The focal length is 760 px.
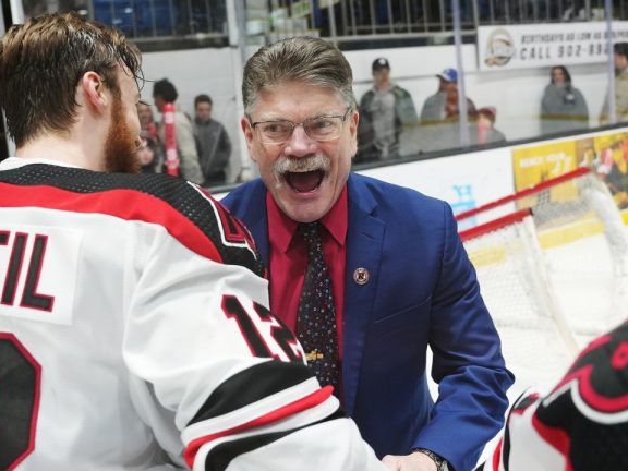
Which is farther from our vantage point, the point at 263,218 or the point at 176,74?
the point at 176,74

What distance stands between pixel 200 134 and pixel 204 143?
2.3 inches

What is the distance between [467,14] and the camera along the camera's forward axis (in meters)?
6.10

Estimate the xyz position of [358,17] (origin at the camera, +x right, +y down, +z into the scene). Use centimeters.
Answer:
(32, -160, 560)

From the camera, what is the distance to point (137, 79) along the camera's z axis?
108cm

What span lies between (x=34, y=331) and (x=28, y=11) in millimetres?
3130

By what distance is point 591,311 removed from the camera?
3.12m

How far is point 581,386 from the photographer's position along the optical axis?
540 mm

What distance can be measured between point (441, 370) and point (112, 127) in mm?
692

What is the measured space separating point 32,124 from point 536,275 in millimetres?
2007

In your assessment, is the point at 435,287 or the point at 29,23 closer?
the point at 29,23

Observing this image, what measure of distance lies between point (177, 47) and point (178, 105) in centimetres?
34

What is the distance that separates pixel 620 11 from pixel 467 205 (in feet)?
11.5

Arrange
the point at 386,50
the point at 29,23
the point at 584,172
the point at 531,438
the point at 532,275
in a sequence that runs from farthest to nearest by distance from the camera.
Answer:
1. the point at 386,50
2. the point at 584,172
3. the point at 532,275
4. the point at 29,23
5. the point at 531,438

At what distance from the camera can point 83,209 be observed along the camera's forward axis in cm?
78

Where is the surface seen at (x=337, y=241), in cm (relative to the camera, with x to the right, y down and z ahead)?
(4, 1, 131)

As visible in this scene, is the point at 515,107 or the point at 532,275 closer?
the point at 532,275

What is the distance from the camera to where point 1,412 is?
0.78 m

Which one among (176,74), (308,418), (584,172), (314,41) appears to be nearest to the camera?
(308,418)

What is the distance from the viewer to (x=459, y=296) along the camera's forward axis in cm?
132

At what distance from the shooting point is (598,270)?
3.31 m

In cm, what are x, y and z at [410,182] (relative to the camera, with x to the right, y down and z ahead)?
(58, -32, 462)

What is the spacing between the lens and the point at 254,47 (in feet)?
14.7
